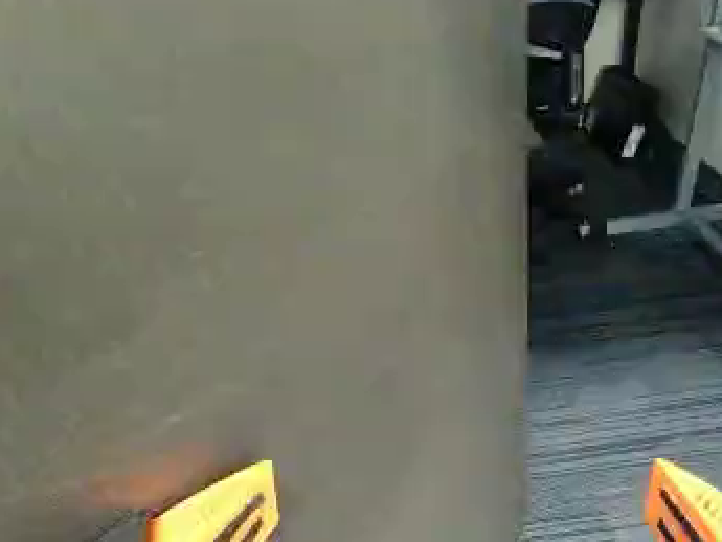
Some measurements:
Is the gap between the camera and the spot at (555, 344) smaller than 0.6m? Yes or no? No
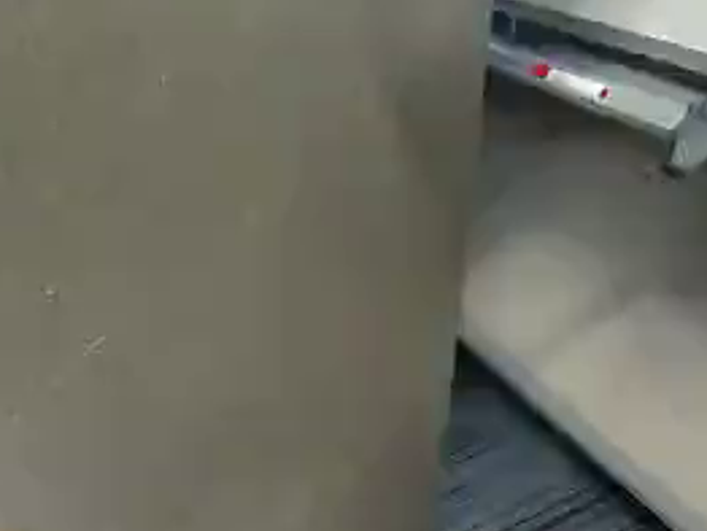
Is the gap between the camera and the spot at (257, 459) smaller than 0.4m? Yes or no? Yes
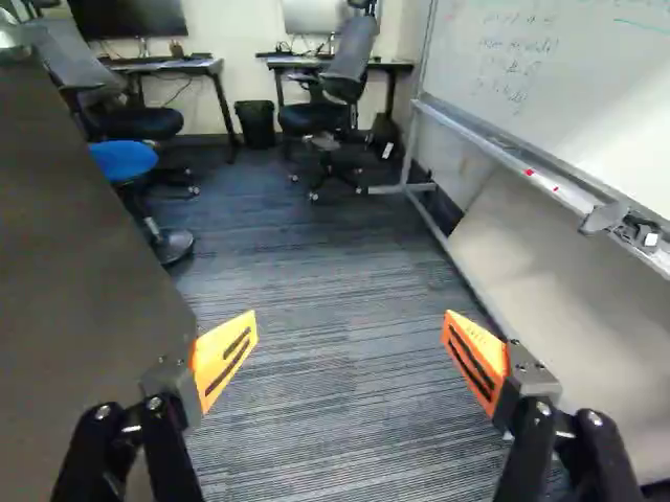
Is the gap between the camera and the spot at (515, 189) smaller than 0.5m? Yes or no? No
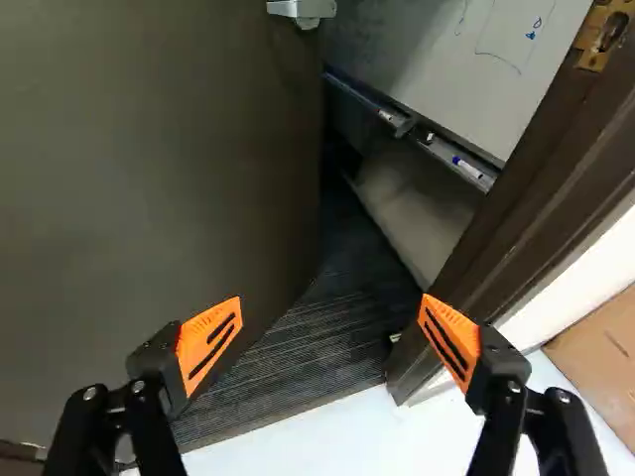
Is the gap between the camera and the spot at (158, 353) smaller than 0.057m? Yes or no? No
